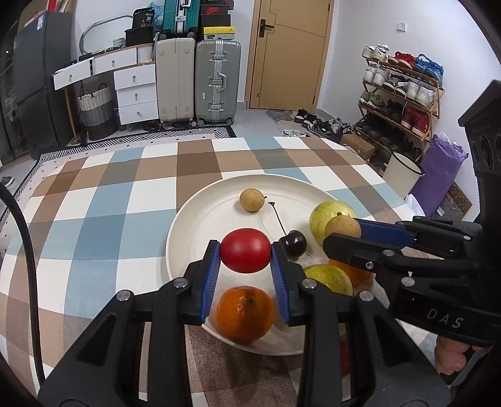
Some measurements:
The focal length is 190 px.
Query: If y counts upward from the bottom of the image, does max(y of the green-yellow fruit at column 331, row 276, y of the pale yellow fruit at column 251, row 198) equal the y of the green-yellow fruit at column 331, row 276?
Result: No
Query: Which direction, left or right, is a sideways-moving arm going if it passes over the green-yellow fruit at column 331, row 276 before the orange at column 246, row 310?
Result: Left
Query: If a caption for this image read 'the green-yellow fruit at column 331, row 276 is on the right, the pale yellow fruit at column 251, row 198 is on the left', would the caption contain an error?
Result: No
